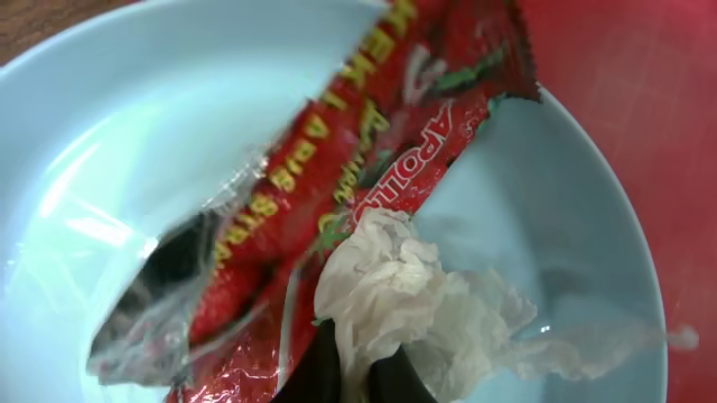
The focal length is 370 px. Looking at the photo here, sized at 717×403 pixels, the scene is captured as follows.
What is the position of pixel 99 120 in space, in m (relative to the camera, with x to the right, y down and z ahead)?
(-0.060, -0.019, 0.084)

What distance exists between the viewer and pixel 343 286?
9.0 cm

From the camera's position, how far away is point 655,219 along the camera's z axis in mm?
110

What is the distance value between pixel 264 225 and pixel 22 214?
59mm

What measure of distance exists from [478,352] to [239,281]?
2.60 inches

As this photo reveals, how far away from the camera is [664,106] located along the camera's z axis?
10.6 centimetres

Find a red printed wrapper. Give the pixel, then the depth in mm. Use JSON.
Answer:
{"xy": [370, 168], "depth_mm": 89}

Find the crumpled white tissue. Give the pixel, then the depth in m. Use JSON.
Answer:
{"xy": [391, 292], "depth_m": 0.089}

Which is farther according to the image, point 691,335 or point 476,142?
point 691,335

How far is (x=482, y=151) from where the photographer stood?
0.308ft

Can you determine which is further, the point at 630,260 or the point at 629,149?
the point at 629,149

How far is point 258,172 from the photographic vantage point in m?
0.086

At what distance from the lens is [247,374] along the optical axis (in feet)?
0.310

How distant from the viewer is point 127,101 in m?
0.083

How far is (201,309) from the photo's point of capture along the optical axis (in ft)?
0.293

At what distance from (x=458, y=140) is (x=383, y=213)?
26mm

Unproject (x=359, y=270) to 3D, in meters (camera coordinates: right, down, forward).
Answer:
(0.000, 0.017, 0.091)

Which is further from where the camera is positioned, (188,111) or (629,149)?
(629,149)

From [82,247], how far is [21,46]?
0.053 meters
